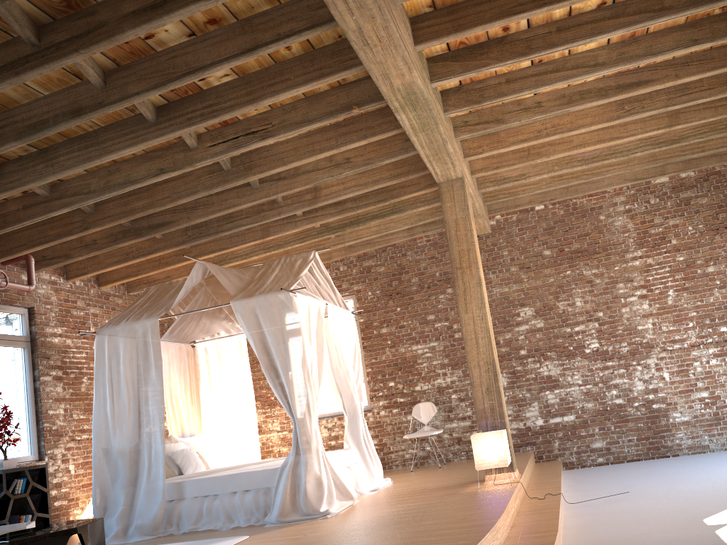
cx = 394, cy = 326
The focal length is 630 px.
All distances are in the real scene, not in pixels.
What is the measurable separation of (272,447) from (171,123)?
228 inches

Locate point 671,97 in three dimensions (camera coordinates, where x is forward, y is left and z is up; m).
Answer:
(6.27, -2.77, 2.30)

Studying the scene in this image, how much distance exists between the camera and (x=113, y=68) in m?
4.47

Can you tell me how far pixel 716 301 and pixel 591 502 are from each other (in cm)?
379

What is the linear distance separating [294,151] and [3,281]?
3.42 metres

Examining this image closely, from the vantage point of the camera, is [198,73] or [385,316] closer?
[198,73]

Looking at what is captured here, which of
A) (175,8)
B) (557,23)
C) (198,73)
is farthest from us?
(557,23)

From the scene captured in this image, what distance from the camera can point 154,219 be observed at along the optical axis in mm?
7032

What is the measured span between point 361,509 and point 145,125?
3764 millimetres

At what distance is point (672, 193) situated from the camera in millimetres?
8463

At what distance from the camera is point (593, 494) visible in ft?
20.9

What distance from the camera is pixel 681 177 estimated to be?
8450 mm

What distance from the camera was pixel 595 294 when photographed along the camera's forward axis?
28.2 feet

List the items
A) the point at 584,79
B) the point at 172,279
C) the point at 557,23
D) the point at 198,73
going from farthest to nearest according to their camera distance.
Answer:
the point at 172,279 > the point at 584,79 > the point at 557,23 > the point at 198,73

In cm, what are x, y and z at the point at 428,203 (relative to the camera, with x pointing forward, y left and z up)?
(805, -43, 159)

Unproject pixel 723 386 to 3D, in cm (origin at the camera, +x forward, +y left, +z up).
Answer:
(808, -425, -77)

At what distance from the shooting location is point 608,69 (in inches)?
209

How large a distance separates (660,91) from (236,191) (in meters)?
4.51

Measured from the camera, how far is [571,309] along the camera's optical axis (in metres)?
8.67

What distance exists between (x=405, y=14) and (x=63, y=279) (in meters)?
5.80

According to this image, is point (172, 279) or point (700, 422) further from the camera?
point (172, 279)

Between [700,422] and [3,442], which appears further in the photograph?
[700,422]

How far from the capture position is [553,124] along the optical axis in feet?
21.5
